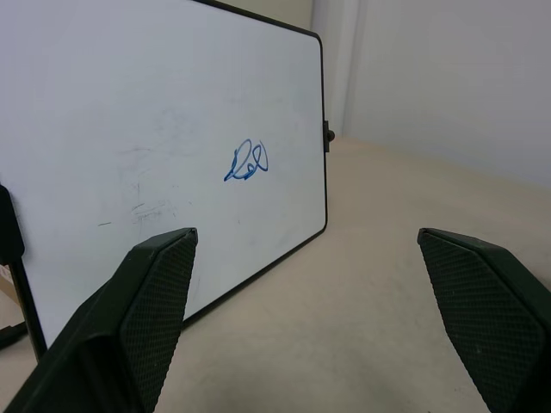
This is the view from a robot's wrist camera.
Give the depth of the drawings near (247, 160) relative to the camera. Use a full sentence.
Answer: The estimated depth of the drawings near (247, 160) from the camera is 256mm.
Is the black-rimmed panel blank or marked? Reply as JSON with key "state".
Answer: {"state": "marked"}
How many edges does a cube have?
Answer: 12
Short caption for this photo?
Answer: Blue scribble on a whiteboard
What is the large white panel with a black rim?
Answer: A whiteboard
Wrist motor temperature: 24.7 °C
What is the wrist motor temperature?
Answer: 24.7 °C
